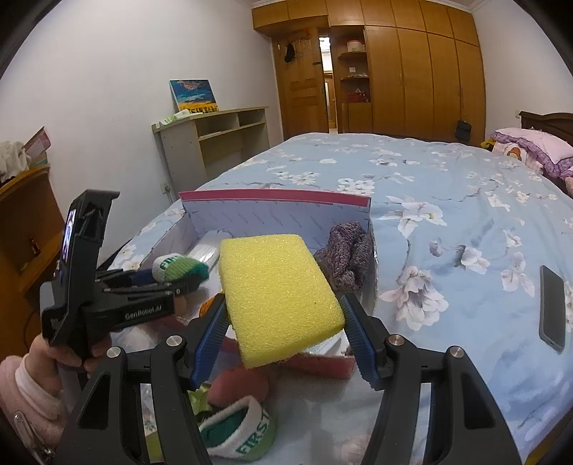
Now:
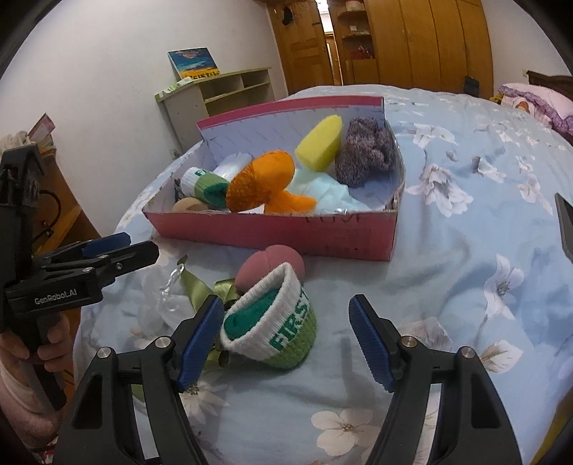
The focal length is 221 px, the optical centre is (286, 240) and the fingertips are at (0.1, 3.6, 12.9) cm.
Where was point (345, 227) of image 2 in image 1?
[307, 361]
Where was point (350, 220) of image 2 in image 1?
[312, 359]
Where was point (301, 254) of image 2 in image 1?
[267, 370]
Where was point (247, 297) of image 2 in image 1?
[217, 416]
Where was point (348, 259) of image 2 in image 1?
[310, 375]
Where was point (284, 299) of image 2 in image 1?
[247, 425]
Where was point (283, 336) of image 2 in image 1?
[246, 446]
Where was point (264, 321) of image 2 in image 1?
[230, 441]
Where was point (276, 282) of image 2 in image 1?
[241, 408]
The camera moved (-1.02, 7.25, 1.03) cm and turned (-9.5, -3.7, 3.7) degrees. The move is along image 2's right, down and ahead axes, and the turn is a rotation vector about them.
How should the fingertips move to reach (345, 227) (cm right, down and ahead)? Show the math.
Match in image 1: (307, 361)
Lens distortion: too large to triangulate
Depth by eye ≈ 14.8 cm
Right of the camera = (x - centre x) * depth / focal length = (345 - 286) * 14.8 / 221 = 4.0 cm
Down from the camera = (y - centre y) * depth / focal length = (227 - 240) * 14.8 / 221 = -0.9 cm
From the fingertips = (right, down, depth) - fingertips = (4.0, -0.9, 14.8) - (0.1, 3.6, 12.9) = (3.9, -4.5, 1.9) cm
Would closing now pinch that exact spot? no
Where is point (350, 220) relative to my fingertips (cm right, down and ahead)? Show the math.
Match in image 1: (312, 359)
Lens distortion: too large to triangulate
Depth by eye ≈ 14.2 cm
Right of the camera ≈ 4.3 cm
Down from the camera ≈ -1.3 cm
From the fingertips = (right, down, depth) - fingertips = (4.3, -1.3, 14.2) - (0.1, 3.6, 12.9) = (4.2, -4.9, 1.3) cm
Would closing now pinch that exact spot? no
